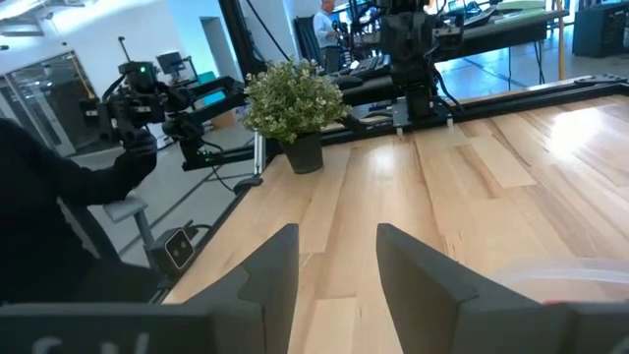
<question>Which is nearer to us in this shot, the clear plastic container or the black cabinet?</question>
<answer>the clear plastic container</answer>
